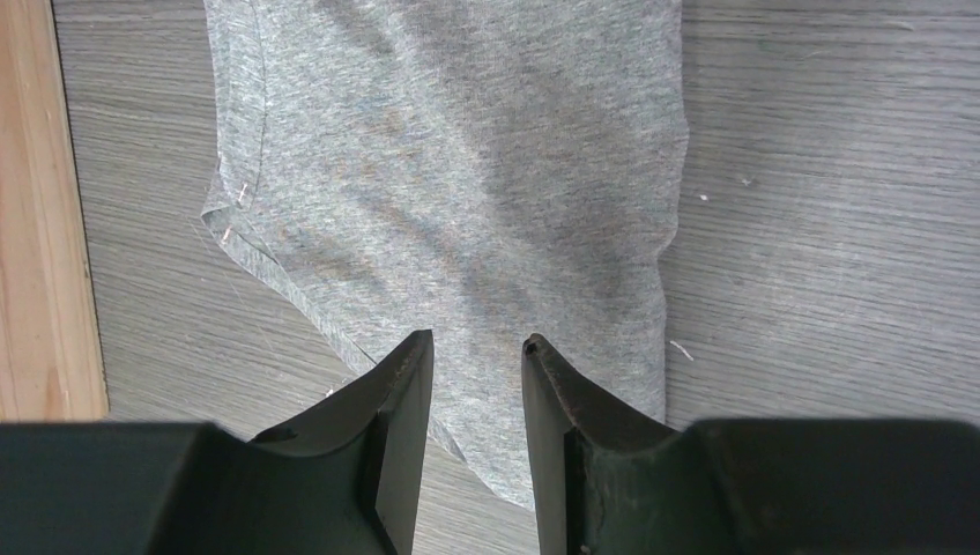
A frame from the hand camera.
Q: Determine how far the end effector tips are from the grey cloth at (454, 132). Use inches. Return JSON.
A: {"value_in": 2.9}
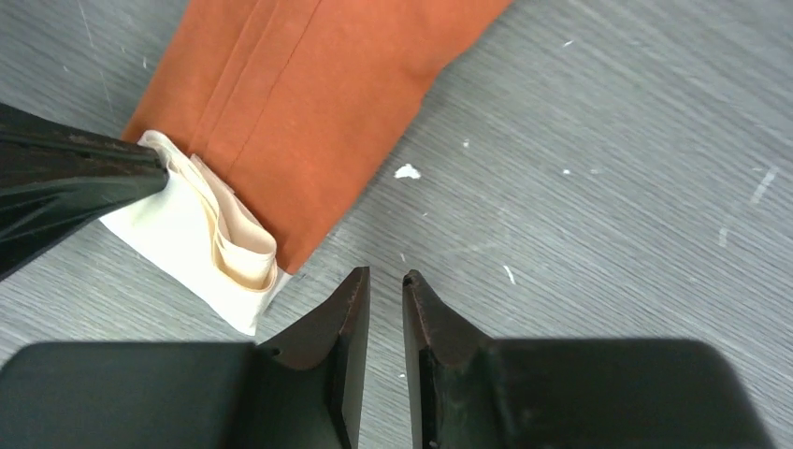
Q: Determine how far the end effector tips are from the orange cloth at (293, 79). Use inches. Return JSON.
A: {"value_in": 3.3}
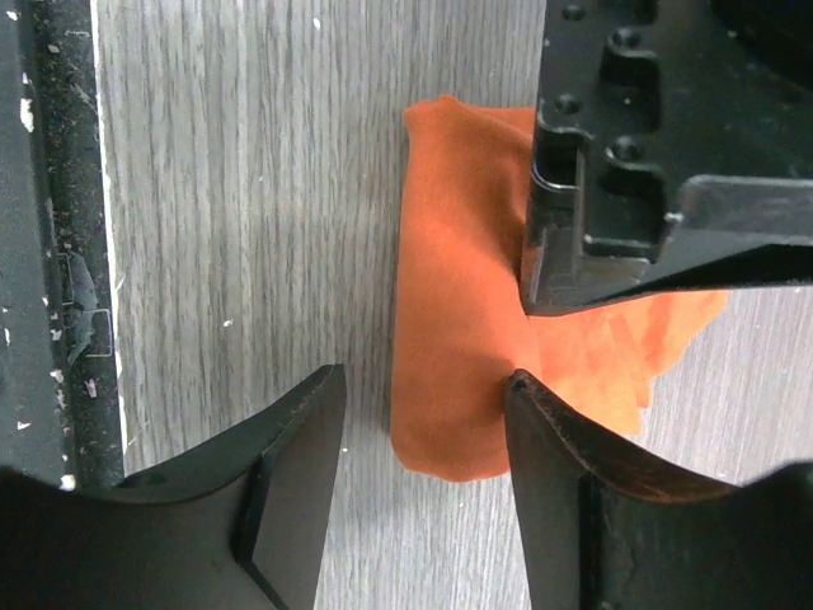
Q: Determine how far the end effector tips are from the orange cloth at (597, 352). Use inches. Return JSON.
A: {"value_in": 2.7}
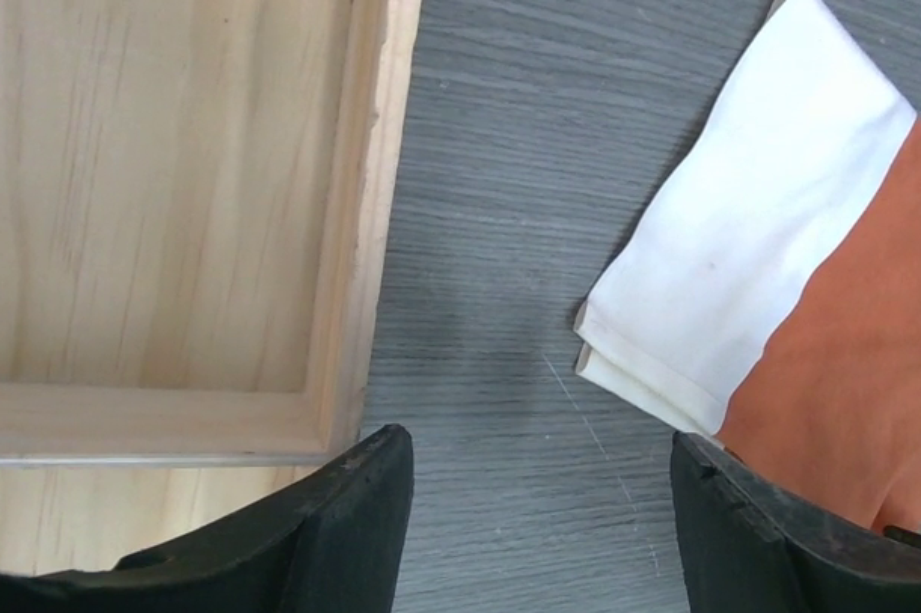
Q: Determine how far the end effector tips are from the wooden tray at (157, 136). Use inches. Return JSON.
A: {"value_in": 4.4}
